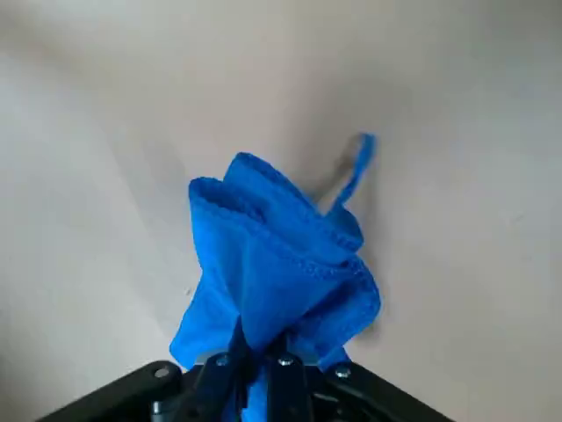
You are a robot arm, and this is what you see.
distance the bunched dishcloth located at <281, 264> to point <161, 112>: 172 millimetres
more distant: the bunched dishcloth located at <281, 264> or point <161, 112>: point <161, 112>
point <66, 315> depth value: 289 millimetres
less depth (point <266, 205> vs point <349, 181>): point <266, 205>
camera range to point <485, 295>: 236 millimetres
point <130, 102> depth from viewpoint: 244 millimetres
